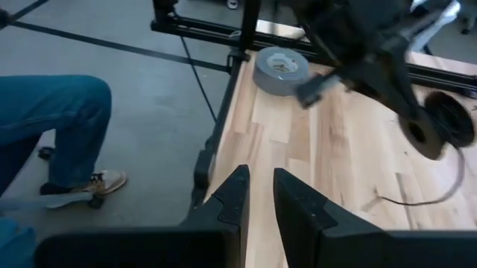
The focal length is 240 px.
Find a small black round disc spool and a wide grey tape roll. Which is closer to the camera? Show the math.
Small black round disc spool: at (418, 129), depth ≈ 26.3 cm
Wide grey tape roll: at (280, 71), depth ≈ 58.7 cm
Comparison: 26.3 < 58.7
Answer: small black round disc spool
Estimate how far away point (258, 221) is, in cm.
39.8
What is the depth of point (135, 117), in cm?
147.1
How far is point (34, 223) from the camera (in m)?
1.05
